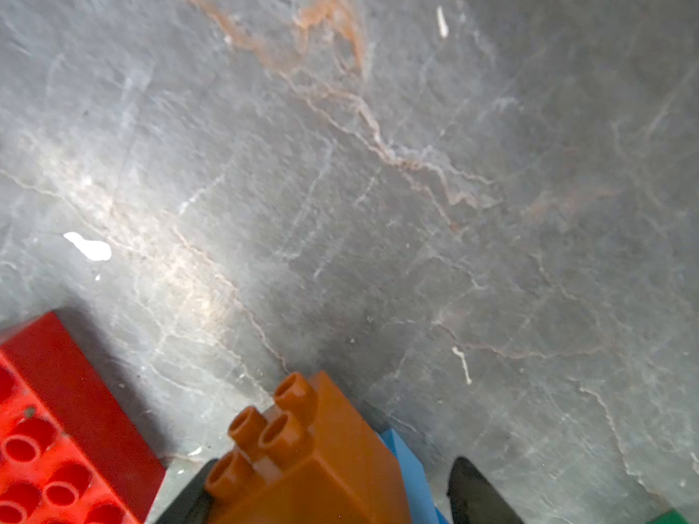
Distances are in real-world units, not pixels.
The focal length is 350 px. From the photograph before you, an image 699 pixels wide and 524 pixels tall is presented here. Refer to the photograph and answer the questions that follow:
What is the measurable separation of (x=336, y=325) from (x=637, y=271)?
3.75 inches

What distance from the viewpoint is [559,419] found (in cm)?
12.6

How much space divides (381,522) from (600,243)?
96 mm

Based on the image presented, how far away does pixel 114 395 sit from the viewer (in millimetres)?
106

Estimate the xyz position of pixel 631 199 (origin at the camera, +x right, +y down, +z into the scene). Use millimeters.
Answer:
(81, -17, 104)

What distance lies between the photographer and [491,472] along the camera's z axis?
0.431ft

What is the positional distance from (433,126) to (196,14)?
0.061 meters

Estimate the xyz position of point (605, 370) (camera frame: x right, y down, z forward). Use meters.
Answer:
(0.089, 0.035, 0.121)

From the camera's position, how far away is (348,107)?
0.089 m

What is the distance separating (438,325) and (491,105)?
60 millimetres

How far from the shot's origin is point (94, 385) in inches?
3.94

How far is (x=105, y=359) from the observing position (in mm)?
102

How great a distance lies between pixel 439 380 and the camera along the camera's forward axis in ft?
0.382

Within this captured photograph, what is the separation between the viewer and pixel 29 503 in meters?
0.089

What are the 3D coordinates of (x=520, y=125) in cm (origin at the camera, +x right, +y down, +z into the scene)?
(4.5, -3.3, 9.4)

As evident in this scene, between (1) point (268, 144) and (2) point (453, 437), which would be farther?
(2) point (453, 437)

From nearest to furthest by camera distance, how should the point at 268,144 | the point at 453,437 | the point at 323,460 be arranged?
the point at 323,460, the point at 268,144, the point at 453,437

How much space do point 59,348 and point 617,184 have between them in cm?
16.4

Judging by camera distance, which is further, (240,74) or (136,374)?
(136,374)

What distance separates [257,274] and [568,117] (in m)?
0.093

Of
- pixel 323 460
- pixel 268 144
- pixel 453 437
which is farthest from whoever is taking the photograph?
pixel 453 437

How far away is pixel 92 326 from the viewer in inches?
3.88
